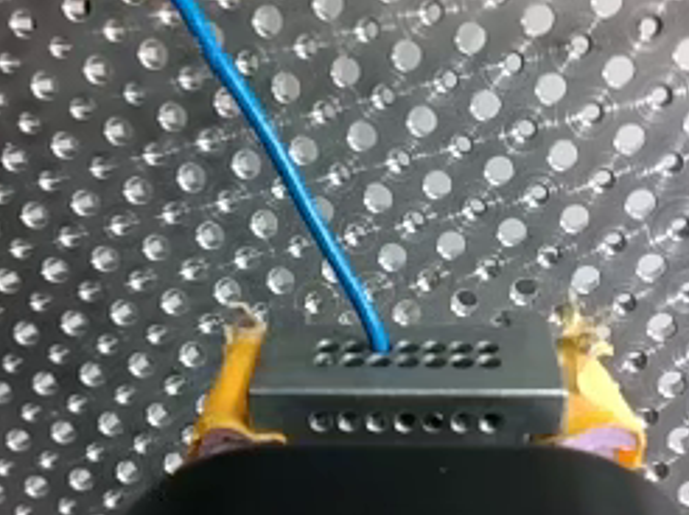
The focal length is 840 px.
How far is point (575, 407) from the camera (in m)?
0.12
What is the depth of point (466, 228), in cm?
26.7
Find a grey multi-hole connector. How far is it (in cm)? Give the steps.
Pixel: (466, 382)
Edges: (253, 379), (558, 379)
Size in the image = 558 − 253 = 305 px
Physical size ≈ 4.2 cm
Depth = focal length × physical size / size in the image = 840 × 4.2 / 305 = 11.6 cm
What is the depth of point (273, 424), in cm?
11.6
